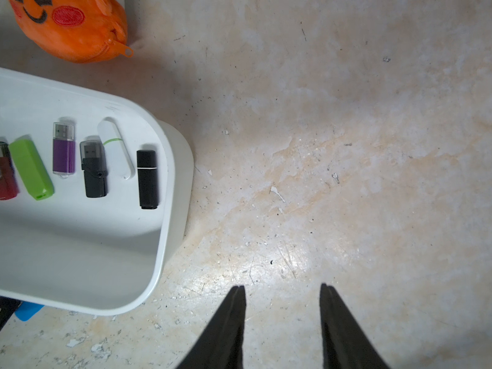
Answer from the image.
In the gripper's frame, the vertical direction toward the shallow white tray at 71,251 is down.
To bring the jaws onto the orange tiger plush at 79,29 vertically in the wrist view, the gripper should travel 0.115 m up.
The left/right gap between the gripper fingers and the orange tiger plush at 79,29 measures 0.156 m to the left.
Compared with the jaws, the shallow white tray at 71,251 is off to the left.
